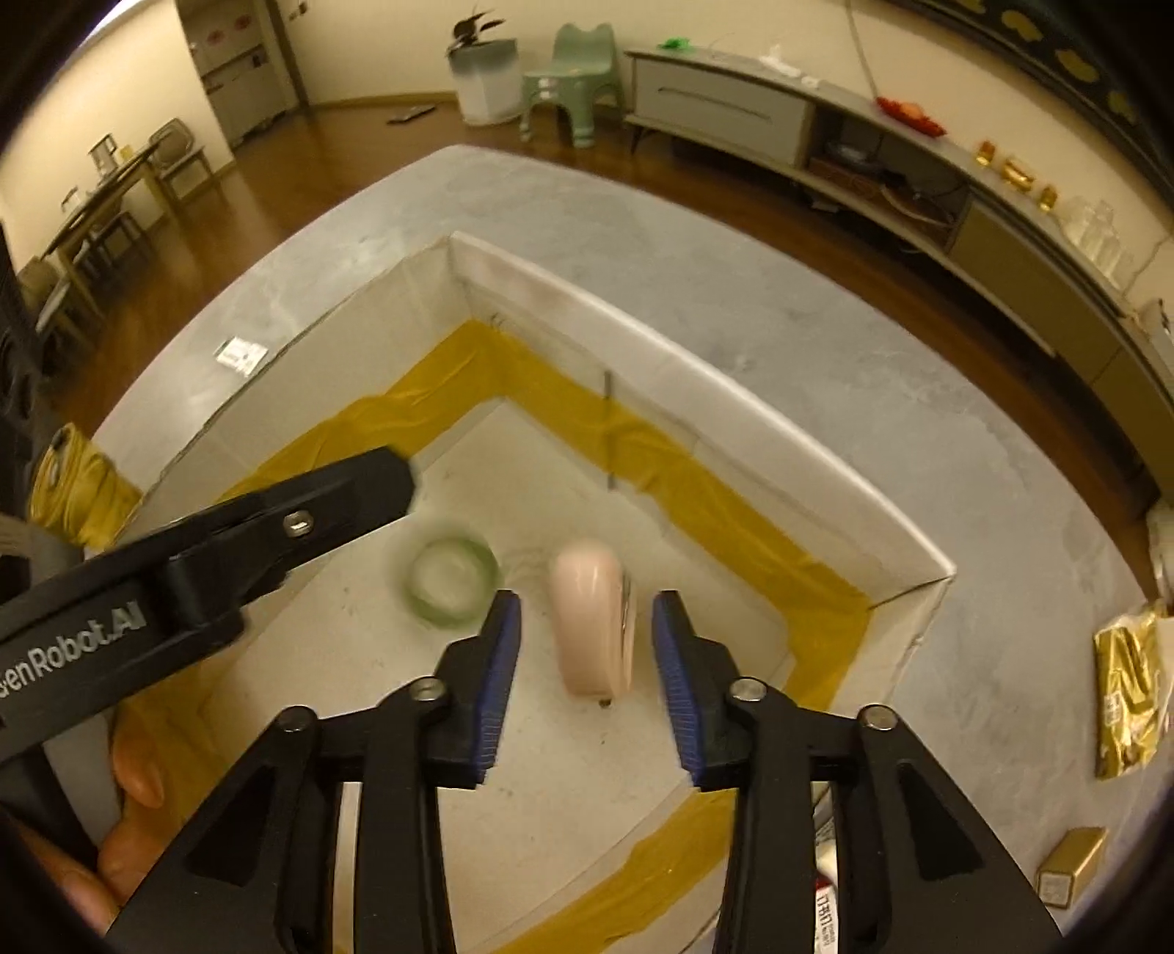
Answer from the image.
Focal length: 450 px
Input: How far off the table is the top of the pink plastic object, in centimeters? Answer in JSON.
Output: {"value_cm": 6.3}
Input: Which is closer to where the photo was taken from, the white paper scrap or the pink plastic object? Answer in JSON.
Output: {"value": "pink plastic object"}
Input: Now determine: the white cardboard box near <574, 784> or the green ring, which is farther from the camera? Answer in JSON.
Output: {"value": "green ring"}
